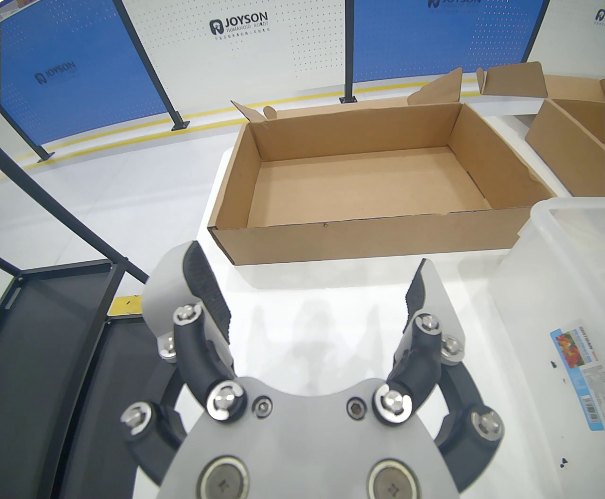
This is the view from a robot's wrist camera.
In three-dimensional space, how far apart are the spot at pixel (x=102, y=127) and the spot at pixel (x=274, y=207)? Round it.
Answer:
Around 232 centimetres.
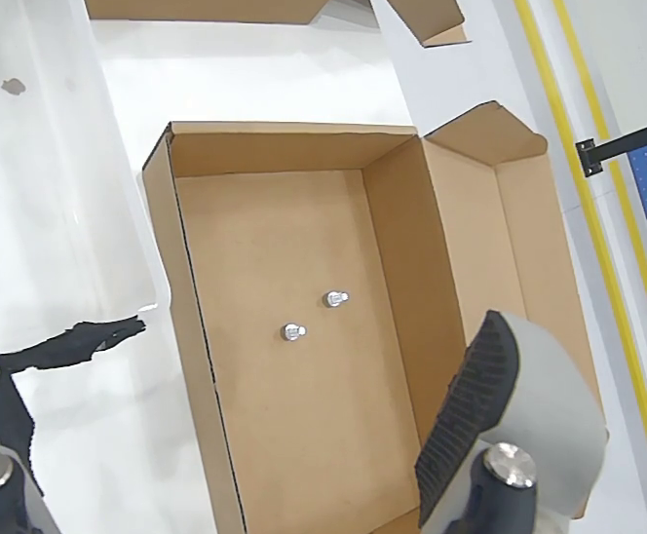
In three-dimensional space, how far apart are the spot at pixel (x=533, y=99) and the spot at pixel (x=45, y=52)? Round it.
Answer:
Around 194 centimetres.
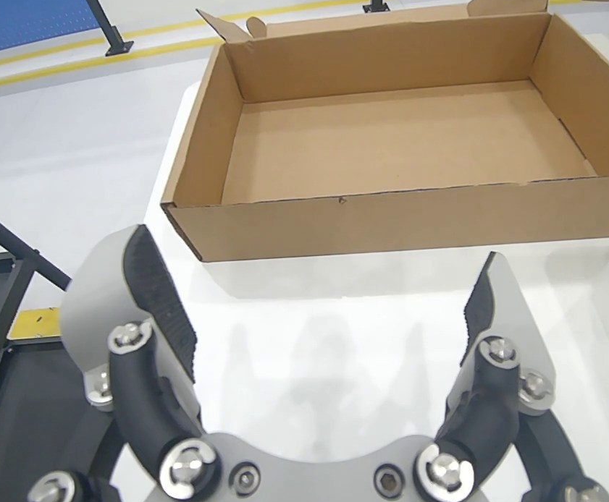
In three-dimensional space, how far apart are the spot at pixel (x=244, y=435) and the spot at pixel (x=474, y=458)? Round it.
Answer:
Around 16 centimetres.
